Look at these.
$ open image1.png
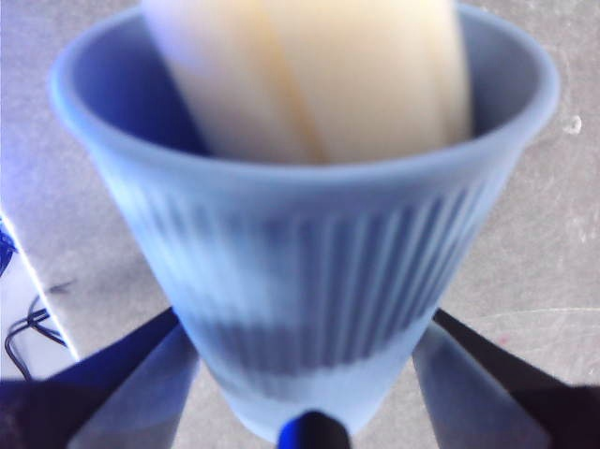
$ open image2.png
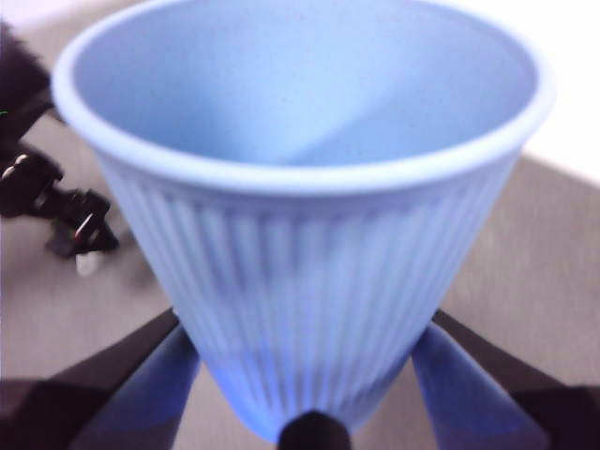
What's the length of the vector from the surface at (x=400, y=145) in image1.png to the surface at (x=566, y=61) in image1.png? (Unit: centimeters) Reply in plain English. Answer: Just about 19.3 centimeters.
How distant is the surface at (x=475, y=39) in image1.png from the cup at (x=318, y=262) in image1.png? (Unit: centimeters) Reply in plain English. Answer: ~5.9 centimeters
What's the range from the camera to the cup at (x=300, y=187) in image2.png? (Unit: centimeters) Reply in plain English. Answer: Depth: 4.6 centimeters.
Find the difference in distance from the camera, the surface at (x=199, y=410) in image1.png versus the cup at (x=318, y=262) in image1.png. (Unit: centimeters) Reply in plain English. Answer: By about 16.1 centimeters.
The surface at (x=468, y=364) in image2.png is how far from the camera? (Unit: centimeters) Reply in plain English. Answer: Depth: 8.3 centimeters.
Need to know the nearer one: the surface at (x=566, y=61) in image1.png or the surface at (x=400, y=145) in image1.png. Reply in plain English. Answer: It looks like the surface at (x=400, y=145) in image1.png is nearer.
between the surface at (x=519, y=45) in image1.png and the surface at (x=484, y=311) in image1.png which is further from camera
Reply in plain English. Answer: The surface at (x=484, y=311) in image1.png is further away.
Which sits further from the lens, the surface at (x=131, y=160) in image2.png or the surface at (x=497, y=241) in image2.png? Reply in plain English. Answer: It's the surface at (x=497, y=241) in image2.png.
